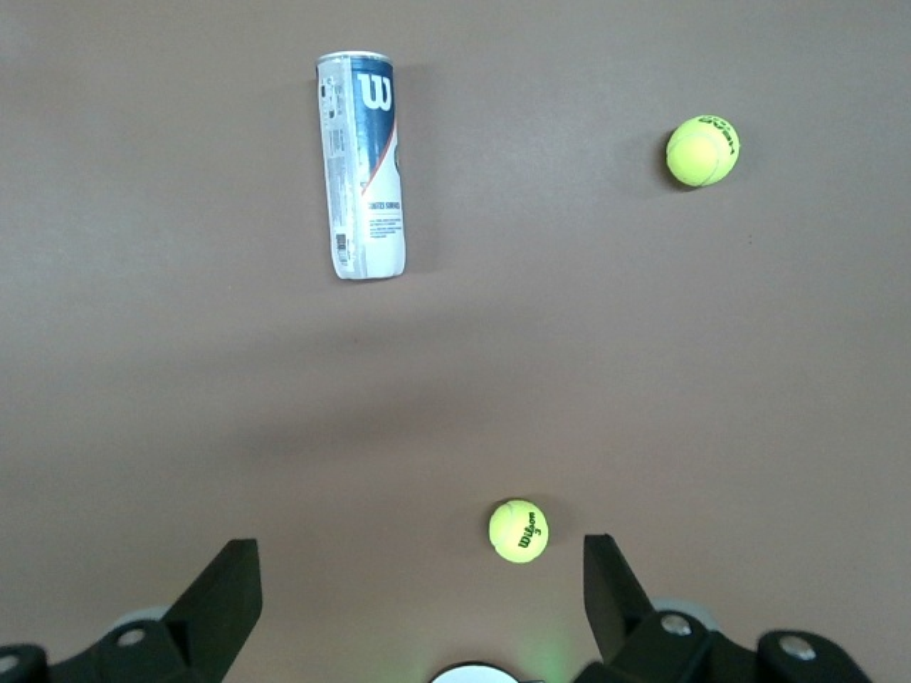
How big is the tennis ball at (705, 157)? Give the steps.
Actual size ≈ 6.4 cm
Edge pixels: (687, 121), (716, 179)
Size in pixels = √((716 − 687)² + (179 − 121)²) = 65 px
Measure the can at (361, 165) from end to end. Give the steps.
Actual size ≈ 21.0 cm
Edge pixels: (352, 52), (371, 277)
Size in pixels = √((371 − 352)² + (277 − 52)²) = 226 px
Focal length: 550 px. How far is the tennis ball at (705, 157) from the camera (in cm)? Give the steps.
Distance from the camera = focal length × actual size ÷ size in pixels = 550 × 6.4 ÷ 65 = 54.2 cm
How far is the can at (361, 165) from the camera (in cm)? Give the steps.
Distance from the camera = focal length × actual size ÷ size in pixels = 550 × 21.0 ÷ 226 = 51.1 cm
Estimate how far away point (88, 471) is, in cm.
67.1
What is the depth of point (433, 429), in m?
0.648
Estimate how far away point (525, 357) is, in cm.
62.8
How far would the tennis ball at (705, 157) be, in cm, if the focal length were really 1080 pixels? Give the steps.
Distance from the camera = focal length × actual size ÷ size in pixels = 1080 × 6.4 ÷ 65 = 106.3 cm
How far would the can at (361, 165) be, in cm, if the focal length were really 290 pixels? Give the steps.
Distance from the camera = focal length × actual size ÷ size in pixels = 290 × 21.0 ÷ 226 = 26.9 cm
